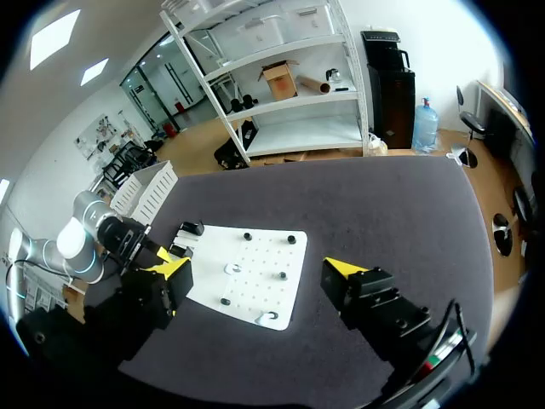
the surface at (317,309) observed depth: 0.204 m
the surface at (147,196) camera depth: 0.481 m
the surface at (258,183) distance from viewpoint: 0.415 m
the surface at (367,212) depth: 0.266 m
depth to the surface at (146,118): 3.290 m
the surface at (337,237) depth from viewpoint: 0.262 m
the surface at (330,310) z-depth: 0.195 m
